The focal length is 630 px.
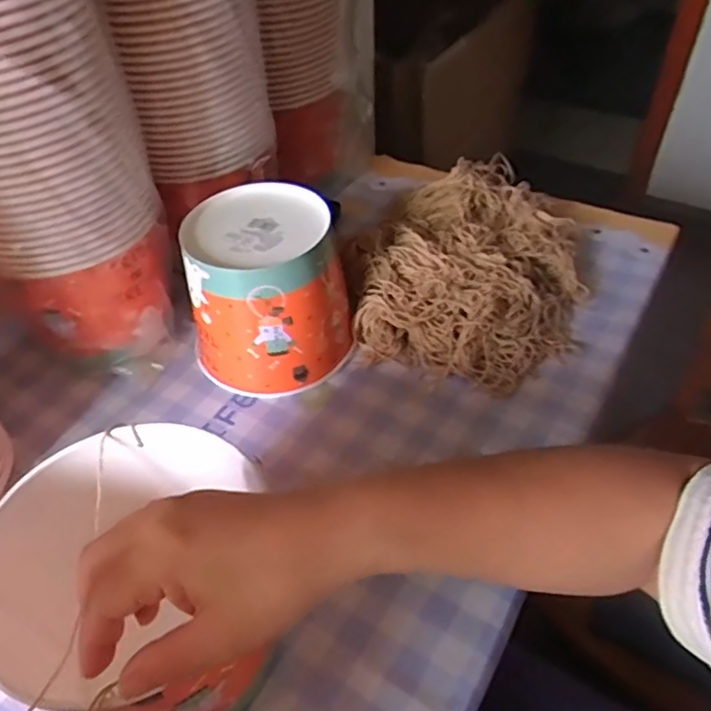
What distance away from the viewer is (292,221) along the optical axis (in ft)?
1.84

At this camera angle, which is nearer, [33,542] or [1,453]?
[33,542]

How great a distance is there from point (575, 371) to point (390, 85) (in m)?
0.82

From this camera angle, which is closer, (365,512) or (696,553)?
(365,512)

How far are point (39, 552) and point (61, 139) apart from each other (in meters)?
0.29

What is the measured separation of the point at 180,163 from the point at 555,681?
58.2 cm

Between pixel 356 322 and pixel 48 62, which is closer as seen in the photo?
pixel 48 62

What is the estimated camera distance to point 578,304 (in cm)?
66.2

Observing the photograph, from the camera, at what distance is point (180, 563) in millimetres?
251

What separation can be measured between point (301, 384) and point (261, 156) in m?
0.24

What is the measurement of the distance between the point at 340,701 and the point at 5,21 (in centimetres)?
48.1

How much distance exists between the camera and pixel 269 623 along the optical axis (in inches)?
10.15

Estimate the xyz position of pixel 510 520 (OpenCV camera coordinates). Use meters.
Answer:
(0.075, 0.080, 0.307)

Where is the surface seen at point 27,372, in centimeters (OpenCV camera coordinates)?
(-33.4, 1.7, 62.6)

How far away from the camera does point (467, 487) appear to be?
1.022ft

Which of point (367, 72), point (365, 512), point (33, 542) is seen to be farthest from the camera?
point (367, 72)

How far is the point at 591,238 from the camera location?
772mm

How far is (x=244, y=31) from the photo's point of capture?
57.0 centimetres

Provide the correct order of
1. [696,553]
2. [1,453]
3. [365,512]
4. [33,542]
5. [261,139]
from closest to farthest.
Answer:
1. [365,512]
2. [696,553]
3. [33,542]
4. [1,453]
5. [261,139]

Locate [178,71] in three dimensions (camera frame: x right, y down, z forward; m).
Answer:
(-0.154, -0.246, 0.543)

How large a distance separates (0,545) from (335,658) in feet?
0.73

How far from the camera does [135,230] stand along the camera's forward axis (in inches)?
21.02

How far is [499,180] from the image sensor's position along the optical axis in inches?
29.18
